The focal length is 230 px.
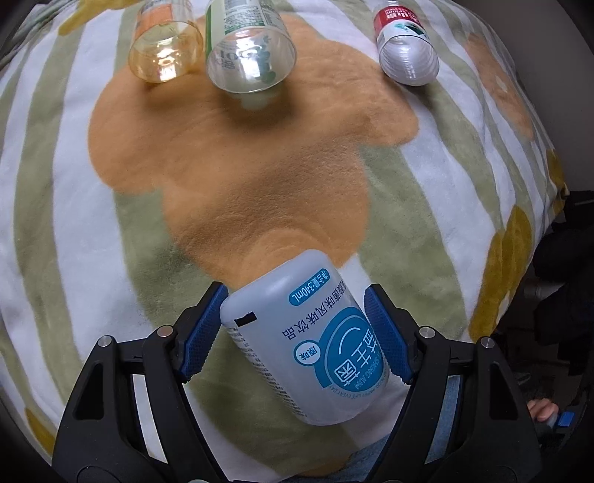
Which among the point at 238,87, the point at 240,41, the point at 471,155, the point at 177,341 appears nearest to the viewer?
the point at 177,341

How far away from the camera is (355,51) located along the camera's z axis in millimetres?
178

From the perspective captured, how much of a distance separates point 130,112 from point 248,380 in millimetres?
210

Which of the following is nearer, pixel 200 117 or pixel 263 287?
pixel 263 287

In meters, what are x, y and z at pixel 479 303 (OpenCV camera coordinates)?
(0.169, 0.067, 0.152)

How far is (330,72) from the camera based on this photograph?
16.4 centimetres

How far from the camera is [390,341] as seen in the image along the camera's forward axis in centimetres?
7.7

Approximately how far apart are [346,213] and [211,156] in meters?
0.095

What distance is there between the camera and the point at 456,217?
162 millimetres

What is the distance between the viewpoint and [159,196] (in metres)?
0.124

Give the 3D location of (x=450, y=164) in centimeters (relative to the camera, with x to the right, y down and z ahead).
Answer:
(14.5, -6.2, 17.2)

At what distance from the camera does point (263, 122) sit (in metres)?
0.146

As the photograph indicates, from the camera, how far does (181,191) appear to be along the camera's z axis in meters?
0.127

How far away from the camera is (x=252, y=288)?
7.8 centimetres

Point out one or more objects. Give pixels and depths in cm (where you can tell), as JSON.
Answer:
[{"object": "translucent white cup", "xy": [308, 342], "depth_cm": 7.3}, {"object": "blanket", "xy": [74, 186]}, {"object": "amber cup", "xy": [163, 45]}, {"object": "green-labelled clear cup", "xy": [249, 48]}, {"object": "red-labelled clear cup", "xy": [405, 45]}]

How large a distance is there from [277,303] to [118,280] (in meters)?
0.109

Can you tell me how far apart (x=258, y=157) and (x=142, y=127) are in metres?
0.094

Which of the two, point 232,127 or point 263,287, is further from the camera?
point 232,127
